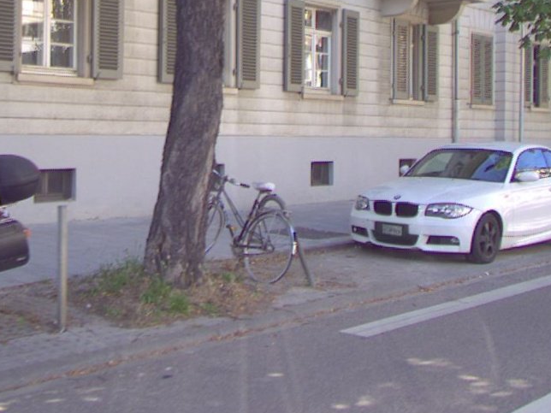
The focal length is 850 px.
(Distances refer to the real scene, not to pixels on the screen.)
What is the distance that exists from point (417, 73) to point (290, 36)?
506 centimetres

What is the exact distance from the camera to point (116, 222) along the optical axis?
38.9ft

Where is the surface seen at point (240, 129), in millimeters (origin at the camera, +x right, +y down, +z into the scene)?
(-612, -1286, 14913)

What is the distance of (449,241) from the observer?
1050 centimetres

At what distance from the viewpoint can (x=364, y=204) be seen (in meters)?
11.3

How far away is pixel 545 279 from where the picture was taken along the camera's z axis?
974 cm

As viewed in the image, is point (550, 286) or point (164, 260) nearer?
point (164, 260)

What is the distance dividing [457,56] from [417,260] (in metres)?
11.6

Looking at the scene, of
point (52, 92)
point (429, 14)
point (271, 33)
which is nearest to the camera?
point (52, 92)

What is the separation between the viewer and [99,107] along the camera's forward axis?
1228 centimetres

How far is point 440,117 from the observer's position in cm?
2052

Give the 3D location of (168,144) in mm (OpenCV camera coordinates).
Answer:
(-952, -521, 7536)

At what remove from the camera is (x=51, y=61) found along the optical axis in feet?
38.5

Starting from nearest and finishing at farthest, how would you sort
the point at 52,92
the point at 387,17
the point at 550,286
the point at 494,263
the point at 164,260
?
the point at 164,260
the point at 550,286
the point at 494,263
the point at 52,92
the point at 387,17

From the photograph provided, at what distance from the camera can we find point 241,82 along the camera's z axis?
14769mm

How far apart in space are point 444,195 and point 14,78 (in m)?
5.63

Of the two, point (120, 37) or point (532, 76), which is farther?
point (532, 76)

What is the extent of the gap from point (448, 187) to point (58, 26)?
5.98 m

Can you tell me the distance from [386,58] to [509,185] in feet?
26.0

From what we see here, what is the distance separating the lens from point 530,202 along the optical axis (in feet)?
37.4

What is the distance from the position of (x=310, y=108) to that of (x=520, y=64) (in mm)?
8904

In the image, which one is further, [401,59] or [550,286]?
[401,59]

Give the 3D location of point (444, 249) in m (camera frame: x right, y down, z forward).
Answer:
(1.89, 0.45, 10.51)
